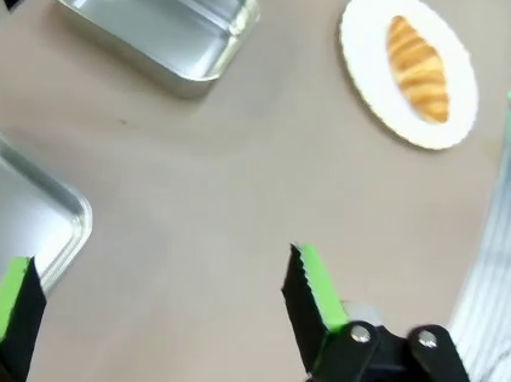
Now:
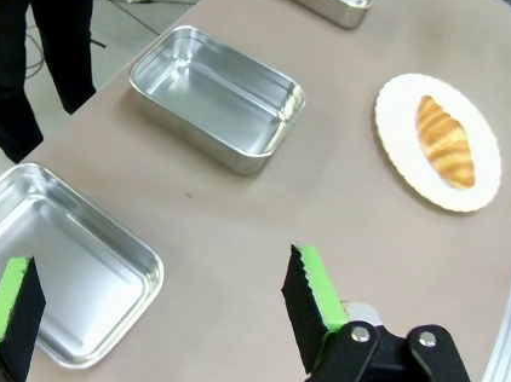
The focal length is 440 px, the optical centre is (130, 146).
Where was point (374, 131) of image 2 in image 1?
[338, 50]
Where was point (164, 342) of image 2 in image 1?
[96, 291]
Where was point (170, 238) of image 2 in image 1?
[101, 173]
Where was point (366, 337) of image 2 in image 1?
on the gripper
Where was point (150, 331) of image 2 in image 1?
[81, 279]
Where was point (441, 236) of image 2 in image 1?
[407, 173]
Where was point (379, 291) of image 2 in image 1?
[337, 234]
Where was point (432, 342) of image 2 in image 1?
on the gripper
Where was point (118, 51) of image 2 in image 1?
out of view
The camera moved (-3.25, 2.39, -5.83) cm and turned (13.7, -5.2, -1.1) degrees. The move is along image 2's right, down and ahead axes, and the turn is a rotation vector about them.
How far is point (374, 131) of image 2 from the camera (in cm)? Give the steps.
In image 1: (338, 50)
Lens distortion: too large to triangulate
Estimated depth ~ 51.7 cm
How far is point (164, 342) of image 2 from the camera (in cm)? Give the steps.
In image 1: (96, 291)
Lens distortion: too large to triangulate
Estimated depth ~ 38.5 cm
